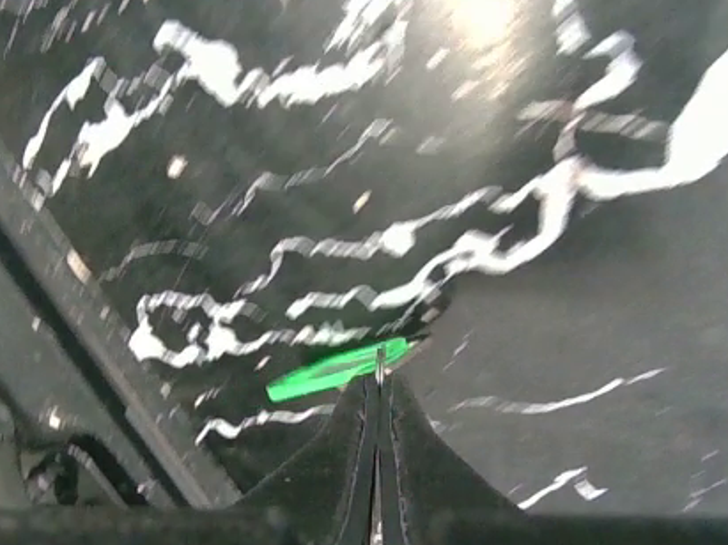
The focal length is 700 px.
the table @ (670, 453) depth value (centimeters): 16.8
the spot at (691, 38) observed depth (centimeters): 12.2
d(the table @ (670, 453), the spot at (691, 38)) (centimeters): 10.0
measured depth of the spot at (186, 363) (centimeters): 21.6
